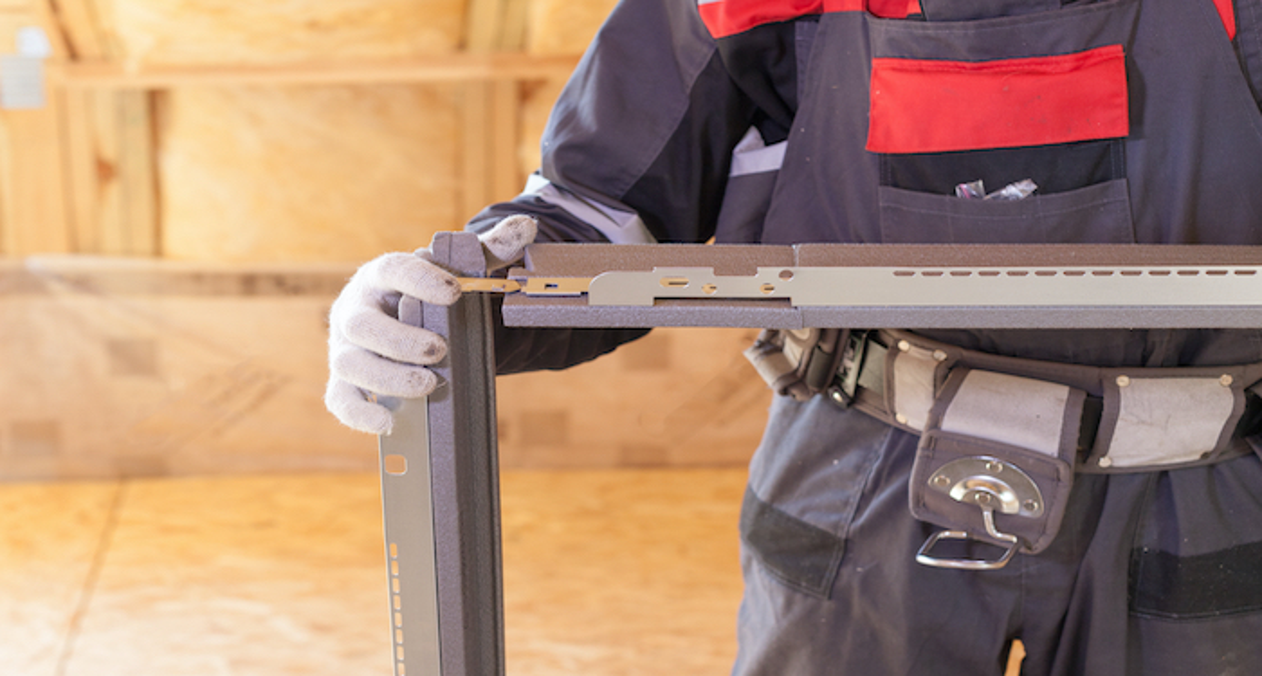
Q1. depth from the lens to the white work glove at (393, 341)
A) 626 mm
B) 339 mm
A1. A) 626 mm

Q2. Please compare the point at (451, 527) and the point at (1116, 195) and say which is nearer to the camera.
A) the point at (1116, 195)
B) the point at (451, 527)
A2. B) the point at (451, 527)

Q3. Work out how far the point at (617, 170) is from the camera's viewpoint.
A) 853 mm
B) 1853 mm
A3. A) 853 mm

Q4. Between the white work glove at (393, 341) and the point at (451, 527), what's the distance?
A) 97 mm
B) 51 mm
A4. A) 97 mm

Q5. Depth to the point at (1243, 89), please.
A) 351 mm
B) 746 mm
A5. B) 746 mm

